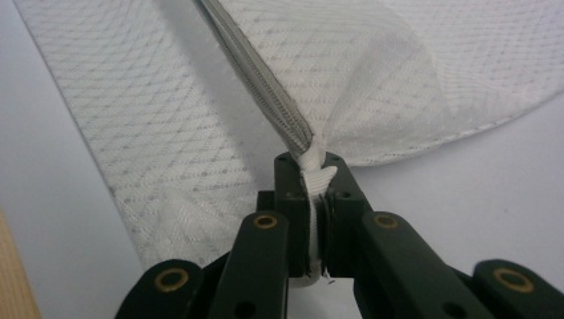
What distance separates the surface at column 196, row 197 from the camera (cm)? Leave out the unit. -> 10.7
What's the depth of the surface at column 29, row 219 in this frame (cm)? Leave out the unit. -> 12.1
How much extra depth does the surface at column 418, row 97 have over the surface at column 261, row 75 (cm)? Leave out the unit. -> 3.9
Distance from the surface at column 261, row 75 to the surface at column 418, row 97 (cm)? Leave out the unit. -> 8.4
